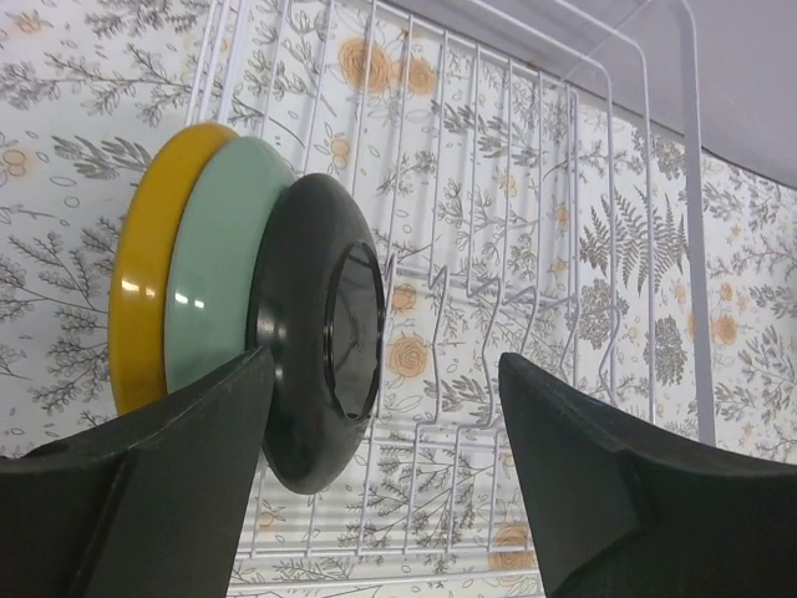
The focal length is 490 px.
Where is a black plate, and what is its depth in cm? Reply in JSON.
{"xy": [316, 304], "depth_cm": 16.6}
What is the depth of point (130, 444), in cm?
7.6
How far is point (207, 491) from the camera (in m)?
0.099
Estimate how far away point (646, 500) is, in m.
0.066
